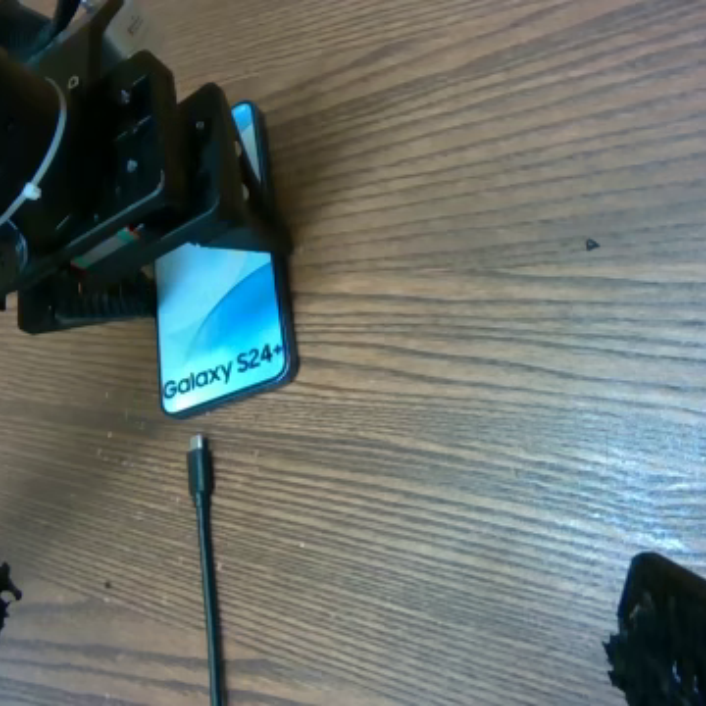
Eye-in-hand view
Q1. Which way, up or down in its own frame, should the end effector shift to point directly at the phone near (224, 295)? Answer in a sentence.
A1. In the tool frame, pointing straight at the phone near (224, 295) requires the gripper to move down.

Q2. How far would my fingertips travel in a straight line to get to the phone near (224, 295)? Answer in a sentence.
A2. The phone near (224, 295) lies roughly 22.2 centimeters from the fingertips.

